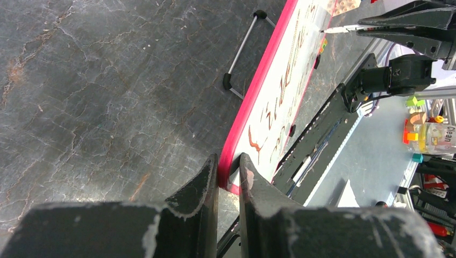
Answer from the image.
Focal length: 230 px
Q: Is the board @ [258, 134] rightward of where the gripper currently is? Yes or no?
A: yes
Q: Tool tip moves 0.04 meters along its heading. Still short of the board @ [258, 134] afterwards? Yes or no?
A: no
